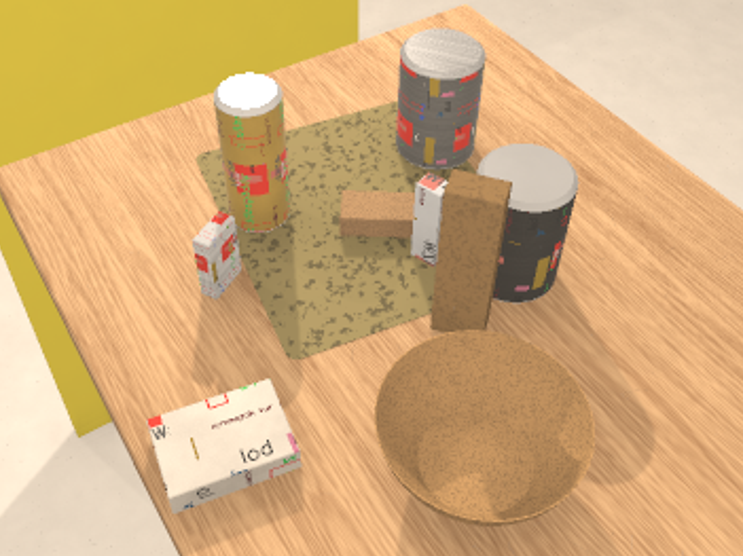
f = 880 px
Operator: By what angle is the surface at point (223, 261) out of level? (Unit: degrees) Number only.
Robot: 90
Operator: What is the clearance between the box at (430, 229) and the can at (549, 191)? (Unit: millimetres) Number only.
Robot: 17
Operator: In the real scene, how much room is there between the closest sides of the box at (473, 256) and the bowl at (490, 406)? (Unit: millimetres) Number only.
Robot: 35
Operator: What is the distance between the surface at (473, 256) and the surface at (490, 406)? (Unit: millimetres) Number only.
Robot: 107
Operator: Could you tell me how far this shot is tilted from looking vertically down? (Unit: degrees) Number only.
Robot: 41
